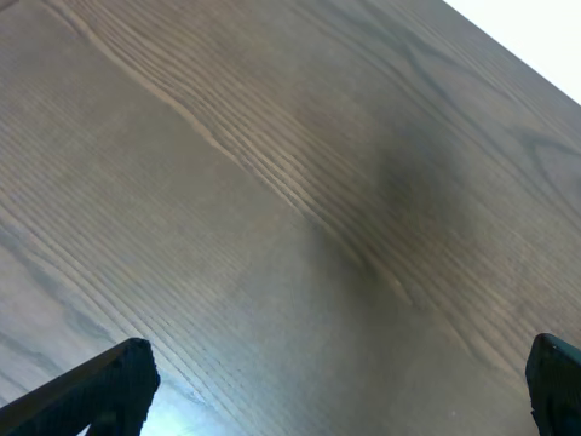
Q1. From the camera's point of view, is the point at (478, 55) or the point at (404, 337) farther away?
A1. point at (478, 55)

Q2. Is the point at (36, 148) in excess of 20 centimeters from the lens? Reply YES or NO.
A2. YES

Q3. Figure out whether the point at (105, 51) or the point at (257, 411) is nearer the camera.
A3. point at (257, 411)

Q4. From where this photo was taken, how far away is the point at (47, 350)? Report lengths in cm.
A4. 34.2

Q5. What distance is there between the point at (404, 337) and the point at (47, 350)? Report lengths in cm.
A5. 30.9

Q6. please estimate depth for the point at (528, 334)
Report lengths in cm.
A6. 37.5

